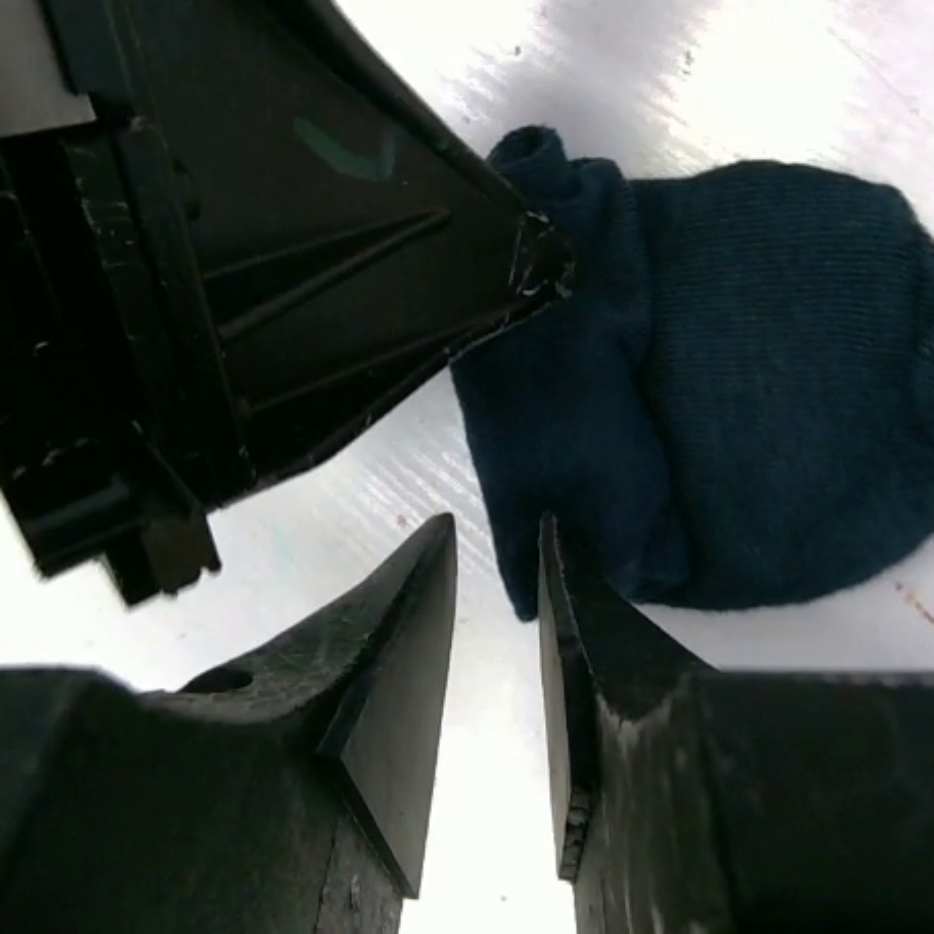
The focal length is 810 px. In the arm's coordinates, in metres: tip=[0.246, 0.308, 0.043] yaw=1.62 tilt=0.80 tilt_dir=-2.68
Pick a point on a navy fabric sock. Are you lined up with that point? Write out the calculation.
Navy fabric sock: at (759, 403)
Spot straight below the gripper: (513, 527)
Gap right in the picture ≈ 0.043 m
Gap up in the picture ≈ 0.024 m
Picture right, in the arm's axes = (cos(yaw), sin(yaw)) = (cos(1.62), sin(1.62)) = (-0.049, 0.999)
Picture up, in the arm's axes = (-sin(yaw), cos(yaw)) = (-0.999, -0.049)
Move = gap right × picture right + gap up × picture up = 0.043 × (-0.049, 0.999) + 0.024 × (-0.999, -0.049) = (-0.026, 0.042) m
Goal = tip + move = (0.246, 0.308) + (-0.026, 0.042) = (0.220, 0.350) m
Length of the move = √((-0.026)² + 0.042²) = 0.049 m
Lined up (within 0.02 m)? 0.049 ≥ 0.02, so no
